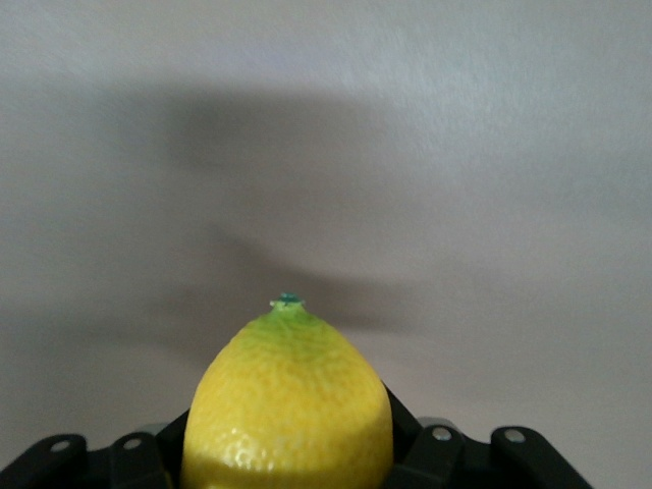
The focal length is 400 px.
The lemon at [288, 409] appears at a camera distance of 8.6 centimetres.
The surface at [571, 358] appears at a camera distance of 21.7 centimetres.
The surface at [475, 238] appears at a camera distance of 19.8 centimetres.
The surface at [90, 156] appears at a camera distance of 19.2 centimetres.
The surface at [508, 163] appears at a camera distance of 18.6 centimetres.
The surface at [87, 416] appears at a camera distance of 24.3 centimetres.
